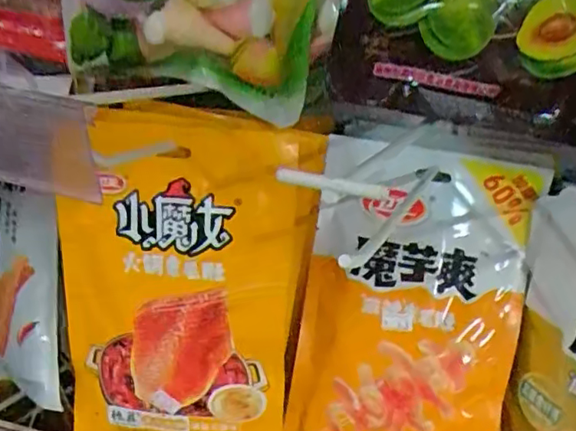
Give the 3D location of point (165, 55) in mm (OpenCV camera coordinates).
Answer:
(-78, -101, 371)

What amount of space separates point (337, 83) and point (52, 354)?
0.911 feet

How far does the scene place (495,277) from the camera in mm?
400

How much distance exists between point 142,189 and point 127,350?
0.376ft

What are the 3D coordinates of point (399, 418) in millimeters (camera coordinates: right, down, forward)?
(77, 142, 410)

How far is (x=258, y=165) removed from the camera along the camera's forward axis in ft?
1.196

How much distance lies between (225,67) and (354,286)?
0.175 meters

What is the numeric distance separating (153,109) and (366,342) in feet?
0.712

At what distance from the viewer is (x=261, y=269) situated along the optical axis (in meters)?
0.387

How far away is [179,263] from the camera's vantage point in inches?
15.08

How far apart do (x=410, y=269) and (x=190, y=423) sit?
193 mm

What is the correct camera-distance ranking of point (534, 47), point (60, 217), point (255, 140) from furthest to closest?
point (60, 217), point (255, 140), point (534, 47)

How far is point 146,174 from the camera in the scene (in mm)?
370

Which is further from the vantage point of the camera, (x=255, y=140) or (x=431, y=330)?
(x=431, y=330)

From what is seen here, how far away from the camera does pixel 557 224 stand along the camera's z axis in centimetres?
38.2

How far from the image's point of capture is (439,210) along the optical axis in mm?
401

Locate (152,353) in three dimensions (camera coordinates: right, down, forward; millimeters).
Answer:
(-94, 96, 402)

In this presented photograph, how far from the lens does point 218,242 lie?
1.240ft

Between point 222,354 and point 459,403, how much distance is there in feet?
0.547

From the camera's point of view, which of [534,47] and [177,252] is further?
[177,252]

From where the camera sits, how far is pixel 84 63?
0.393 m

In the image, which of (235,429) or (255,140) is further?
(235,429)

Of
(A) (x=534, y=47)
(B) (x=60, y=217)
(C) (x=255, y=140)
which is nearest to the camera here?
(A) (x=534, y=47)
